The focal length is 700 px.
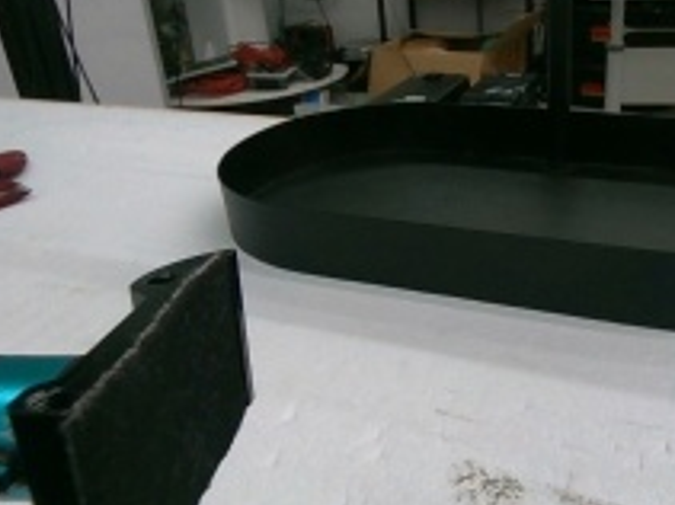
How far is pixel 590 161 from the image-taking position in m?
0.359

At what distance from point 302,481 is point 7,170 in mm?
337

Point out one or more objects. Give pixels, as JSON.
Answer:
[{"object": "tray", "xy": [551, 241]}]

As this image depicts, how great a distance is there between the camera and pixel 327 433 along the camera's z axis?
202 millimetres

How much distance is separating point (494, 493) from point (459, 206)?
0.191 meters

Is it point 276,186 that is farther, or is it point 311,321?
point 276,186

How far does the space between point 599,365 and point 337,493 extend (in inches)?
3.59

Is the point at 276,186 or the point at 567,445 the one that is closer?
the point at 567,445

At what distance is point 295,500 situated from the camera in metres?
0.181

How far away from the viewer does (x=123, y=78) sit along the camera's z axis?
2.131 m

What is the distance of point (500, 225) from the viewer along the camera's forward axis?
317mm

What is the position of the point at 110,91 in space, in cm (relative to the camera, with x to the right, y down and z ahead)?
(-63.1, -46.0, 212.3)

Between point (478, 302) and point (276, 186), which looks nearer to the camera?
point (478, 302)

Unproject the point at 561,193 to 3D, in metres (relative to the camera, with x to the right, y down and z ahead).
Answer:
(0.114, -0.030, 0.339)

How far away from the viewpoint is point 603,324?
0.231 meters

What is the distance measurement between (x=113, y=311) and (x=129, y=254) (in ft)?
0.172

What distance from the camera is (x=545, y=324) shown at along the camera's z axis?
9.30 inches

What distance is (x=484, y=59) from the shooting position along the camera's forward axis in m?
2.472
